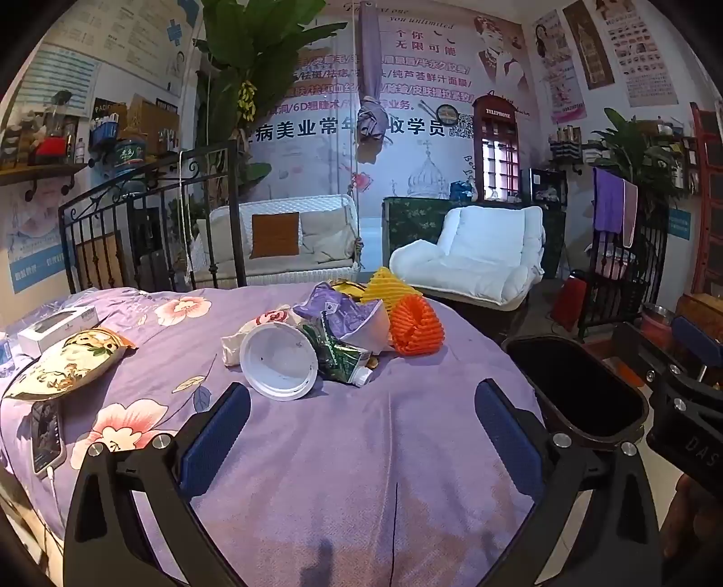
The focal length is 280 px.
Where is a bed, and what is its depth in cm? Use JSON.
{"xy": [316, 474], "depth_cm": 19.6}
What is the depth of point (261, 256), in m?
1.884
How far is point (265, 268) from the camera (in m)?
1.591
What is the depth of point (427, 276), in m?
1.385
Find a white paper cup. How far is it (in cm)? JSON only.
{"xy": [278, 361], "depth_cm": 32.1}
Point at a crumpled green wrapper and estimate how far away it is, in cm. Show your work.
Position in the image: (337, 352)
Endpoints: (302, 325), (366, 381)
Apparent size = √((366 - 302)² + (381 - 325)²) = 85 px
Actual size ≈ 10.7 cm
Depth = focal length × actual size / apparent size = 280 × 10.7 / 85 = 35.2 cm
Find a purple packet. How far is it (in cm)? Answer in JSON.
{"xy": [344, 312], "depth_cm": 37.6}
